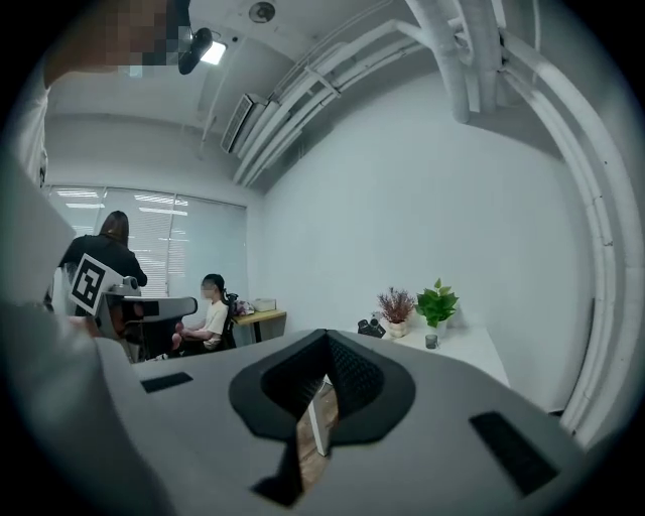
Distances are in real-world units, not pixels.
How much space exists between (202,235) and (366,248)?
211.1cm

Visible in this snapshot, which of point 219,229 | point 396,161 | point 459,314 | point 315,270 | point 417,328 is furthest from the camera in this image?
point 219,229

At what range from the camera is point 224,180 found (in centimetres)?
199.9

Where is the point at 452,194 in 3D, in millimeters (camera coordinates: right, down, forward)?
(729, -365, 695)

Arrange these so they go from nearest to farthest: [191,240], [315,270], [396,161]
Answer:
[396,161], [315,270], [191,240]

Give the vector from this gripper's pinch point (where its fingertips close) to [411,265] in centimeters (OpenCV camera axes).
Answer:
(53.7, -0.2, 76.0)

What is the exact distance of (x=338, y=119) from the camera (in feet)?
4.28

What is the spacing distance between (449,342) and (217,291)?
5.960ft

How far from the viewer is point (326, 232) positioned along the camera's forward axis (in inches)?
54.36

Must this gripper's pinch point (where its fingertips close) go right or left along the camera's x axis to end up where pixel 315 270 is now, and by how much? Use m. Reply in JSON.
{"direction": "left", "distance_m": 0.084}

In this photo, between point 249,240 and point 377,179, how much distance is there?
6.502 feet

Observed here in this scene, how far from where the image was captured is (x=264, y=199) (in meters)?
2.42

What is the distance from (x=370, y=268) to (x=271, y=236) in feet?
5.20

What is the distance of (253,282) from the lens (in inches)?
85.30

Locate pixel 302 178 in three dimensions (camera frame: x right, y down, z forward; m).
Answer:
(-0.264, -0.921, 1.667)

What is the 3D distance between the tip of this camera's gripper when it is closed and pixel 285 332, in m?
2.03

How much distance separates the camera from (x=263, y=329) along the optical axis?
2009 millimetres

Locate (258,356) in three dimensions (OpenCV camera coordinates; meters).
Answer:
(-0.032, 0.047, 0.062)

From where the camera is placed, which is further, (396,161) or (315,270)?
(315,270)

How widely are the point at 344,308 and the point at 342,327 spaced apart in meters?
0.17

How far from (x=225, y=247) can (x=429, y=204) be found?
2.39 meters

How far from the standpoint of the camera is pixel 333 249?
4.316 ft

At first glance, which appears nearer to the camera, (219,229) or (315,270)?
(315,270)

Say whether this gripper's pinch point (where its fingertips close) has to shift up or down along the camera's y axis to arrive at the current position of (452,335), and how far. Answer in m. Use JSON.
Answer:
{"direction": "down", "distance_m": 0.340}

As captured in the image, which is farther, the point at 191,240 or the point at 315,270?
the point at 191,240

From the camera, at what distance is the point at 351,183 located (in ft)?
3.90

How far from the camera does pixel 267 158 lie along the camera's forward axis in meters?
1.75
